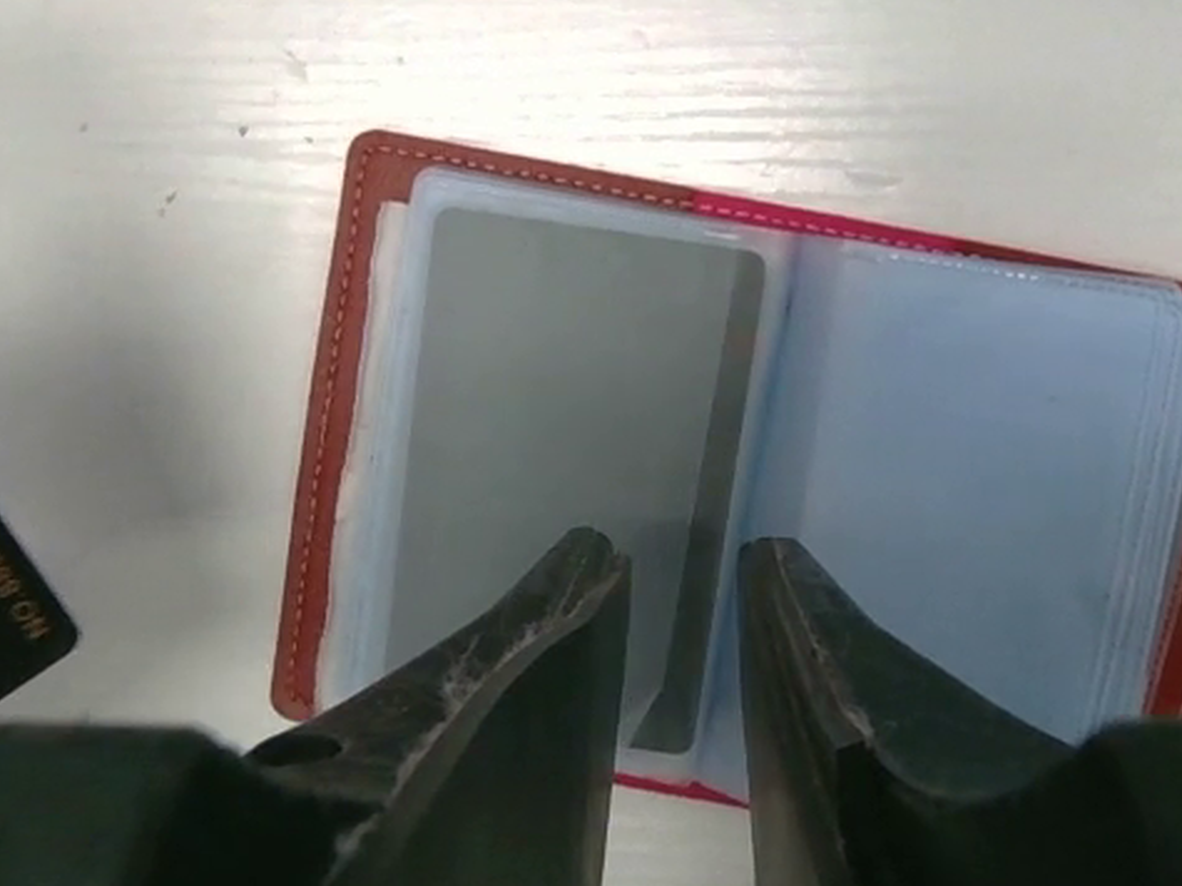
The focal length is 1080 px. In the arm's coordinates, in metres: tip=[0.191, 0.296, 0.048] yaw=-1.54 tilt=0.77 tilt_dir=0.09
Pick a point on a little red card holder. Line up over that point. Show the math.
Little red card holder: at (695, 372)
Going straight down, the gripper lands at: (692, 525)
Error right in the image ≈ 0.000 m
Error up in the image ≈ 0.025 m
Image right, in the arm's axes = (cos(yaw), sin(yaw)) = (cos(-1.54), sin(-1.54)) = (0.031, -1.000)
Image up, in the arm's axes = (-sin(yaw), cos(yaw)) = (1.000, 0.031)
Move = error right * image right + error up * image up = 0.000 * (0.031, -1.000) + 0.025 * (1.000, 0.031) = (0.025, 0.001) m
New position = tip + move = (0.191, 0.296) + (0.025, 0.001) = (0.216, 0.297) m
Distance to move = sqrt(0.025^2 + 0.001^2) = 0.025 m
Lined up before moving (within 0.02 m)? 0.025 >= 0.02, so no
